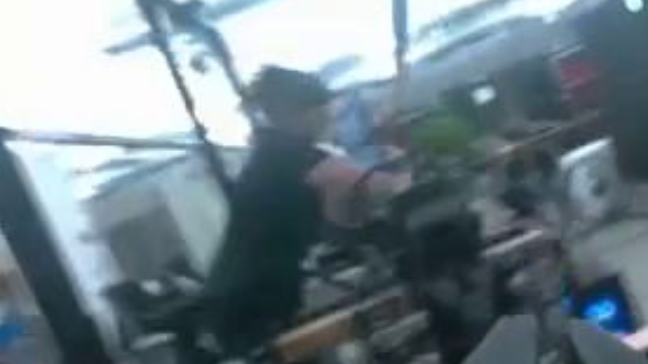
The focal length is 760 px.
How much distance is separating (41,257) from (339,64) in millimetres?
4582

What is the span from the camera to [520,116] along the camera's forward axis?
539.2 cm

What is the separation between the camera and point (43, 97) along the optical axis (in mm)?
4901

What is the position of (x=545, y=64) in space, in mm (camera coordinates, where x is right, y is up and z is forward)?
(1603, 856, 5322)

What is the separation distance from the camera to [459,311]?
1.909 ft

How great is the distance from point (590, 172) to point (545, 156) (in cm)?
36.6

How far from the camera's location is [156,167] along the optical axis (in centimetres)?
494.7

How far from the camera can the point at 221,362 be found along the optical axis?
2.26m

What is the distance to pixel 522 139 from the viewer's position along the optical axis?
539.8cm

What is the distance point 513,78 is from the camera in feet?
17.60

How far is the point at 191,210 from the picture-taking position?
4938mm

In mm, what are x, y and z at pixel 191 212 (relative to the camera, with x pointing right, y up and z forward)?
(-784, -196, 4938)

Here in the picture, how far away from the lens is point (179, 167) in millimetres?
4938

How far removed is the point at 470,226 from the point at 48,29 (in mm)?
4623

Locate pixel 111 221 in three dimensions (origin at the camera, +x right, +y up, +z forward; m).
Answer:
(-1.246, -0.252, 4.937)

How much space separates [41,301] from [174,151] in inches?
164.54

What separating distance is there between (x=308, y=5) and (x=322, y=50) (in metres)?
0.30

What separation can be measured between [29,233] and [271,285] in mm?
1402
